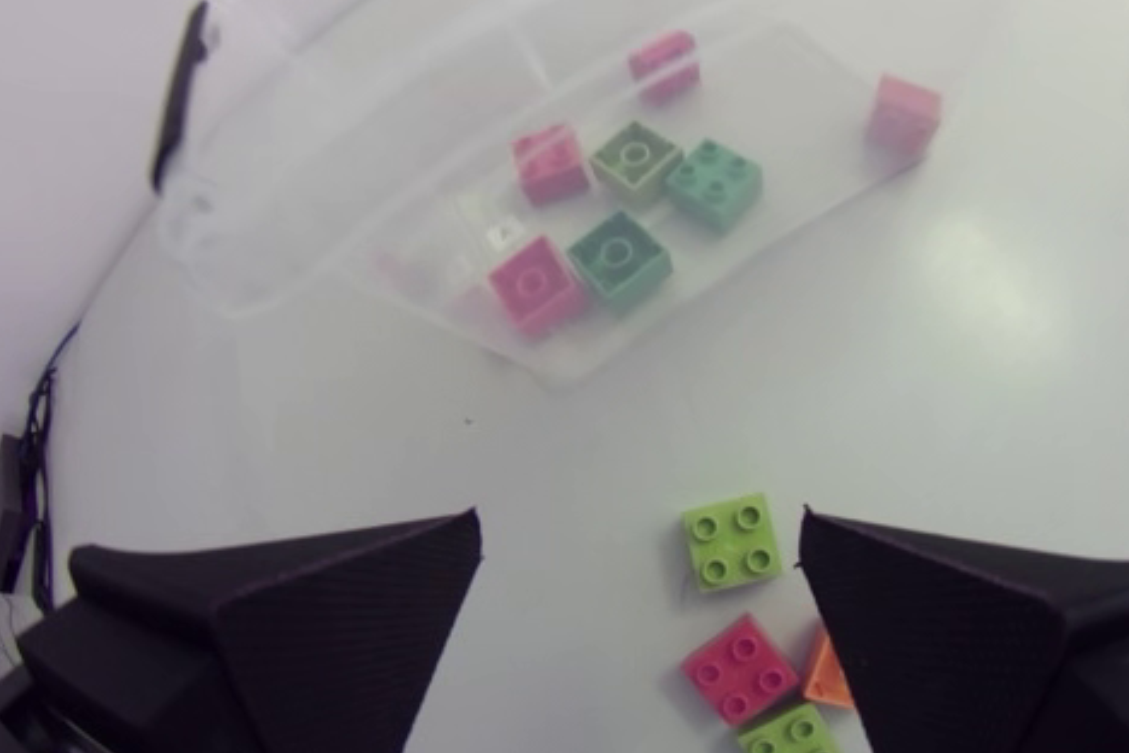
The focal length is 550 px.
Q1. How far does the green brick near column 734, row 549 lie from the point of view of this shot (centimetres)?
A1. approximately 19 centimetres

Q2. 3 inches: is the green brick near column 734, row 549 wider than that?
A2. no

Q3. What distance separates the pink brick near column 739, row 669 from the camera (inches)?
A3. approximately 7 inches

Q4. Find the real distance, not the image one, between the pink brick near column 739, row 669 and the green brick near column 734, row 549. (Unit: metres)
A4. approximately 0.05 metres

